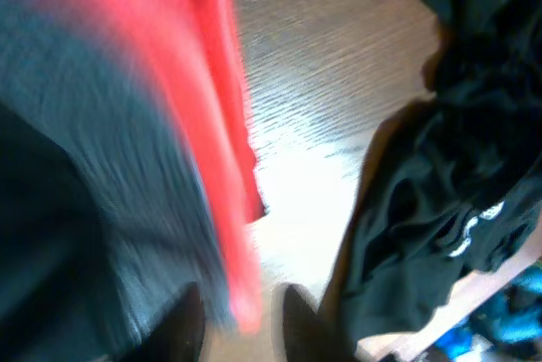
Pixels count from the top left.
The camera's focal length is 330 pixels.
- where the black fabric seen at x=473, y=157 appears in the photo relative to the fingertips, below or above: above
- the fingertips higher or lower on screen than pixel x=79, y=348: higher
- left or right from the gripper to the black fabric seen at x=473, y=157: right
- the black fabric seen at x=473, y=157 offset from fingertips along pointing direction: 0.147 meters
